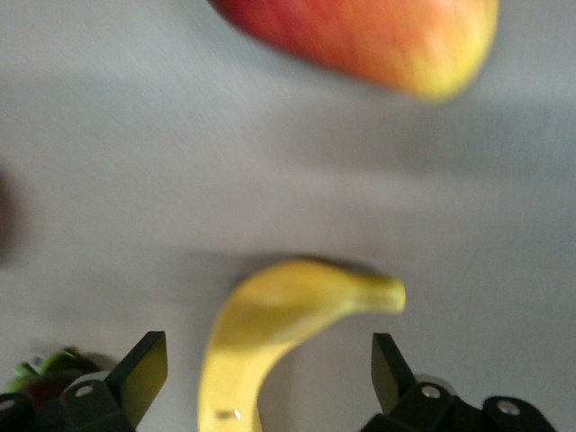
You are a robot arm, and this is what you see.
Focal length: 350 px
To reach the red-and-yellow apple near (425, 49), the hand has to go right.
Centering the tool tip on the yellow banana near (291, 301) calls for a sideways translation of 1.0 cm right.
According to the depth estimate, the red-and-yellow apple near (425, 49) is 11.3 cm from the camera.
